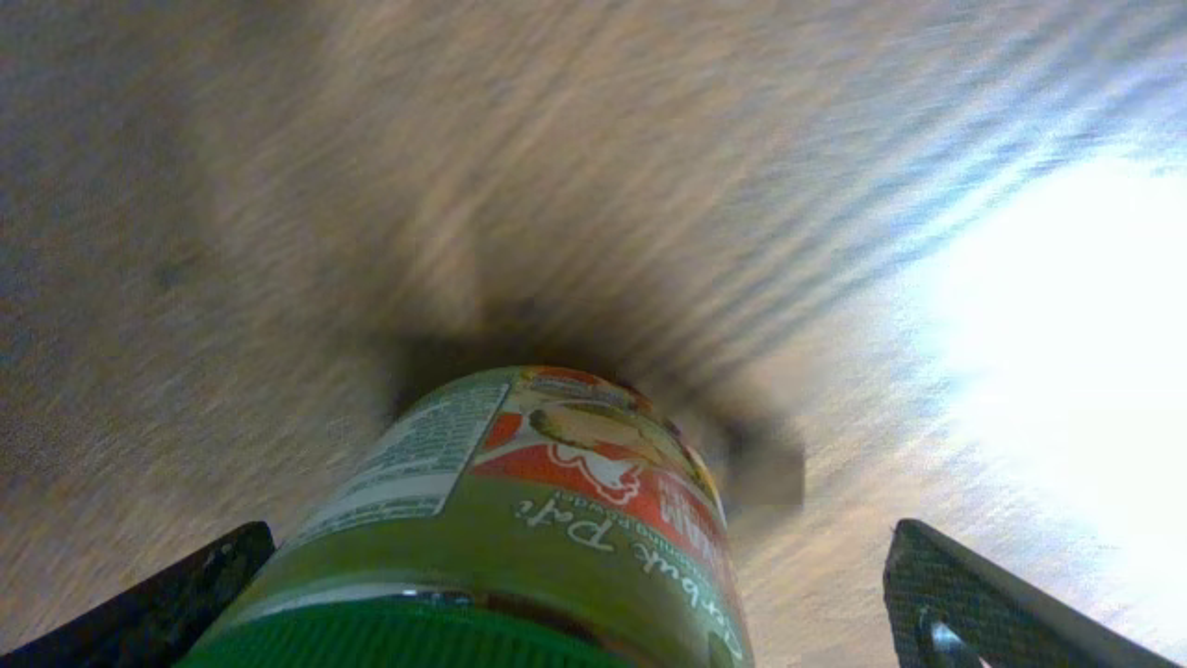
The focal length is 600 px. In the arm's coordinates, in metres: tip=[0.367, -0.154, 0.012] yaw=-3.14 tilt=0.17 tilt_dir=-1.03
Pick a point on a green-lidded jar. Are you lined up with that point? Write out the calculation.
Green-lidded jar: pixel (512, 546)
Where the gripper would land: (597, 480)
Error right in the image ≈ -0.005 m
Error up in the image ≈ 0.021 m (as if seen from straight overhead; perspective puts the point's pixel below the landing spot)
Image right, in the arm's axes = (cos(yaw), sin(yaw)) = (cos(-3.14), sin(-3.14)) = (-1.000, -0.002)
Image up, in the arm's axes = (-sin(yaw), cos(yaw)) = (0.002, -1.000)
Move = error right × image right + error up × image up = -0.005 × (-1.000, -0.002) + 0.021 × (0.002, -1.000) = (0.005, -0.021) m
Target = tip + move = (0.367, -0.154) + (0.005, -0.021) = (0.372, -0.175) m
Distance to move = √(0.005² + (-0.021)²) = 0.022 m
Lined up (within 0.02 m)? 0.022 ≥ 0.02, so no
